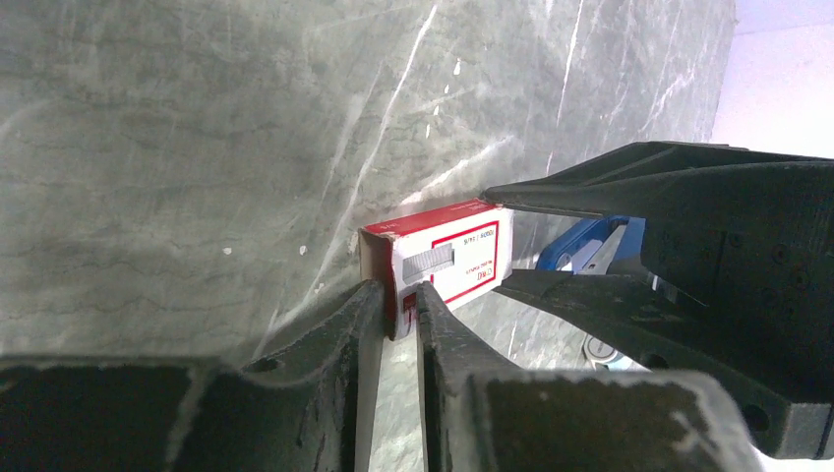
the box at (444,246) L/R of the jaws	Right
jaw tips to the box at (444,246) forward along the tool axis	1.6 centimeters
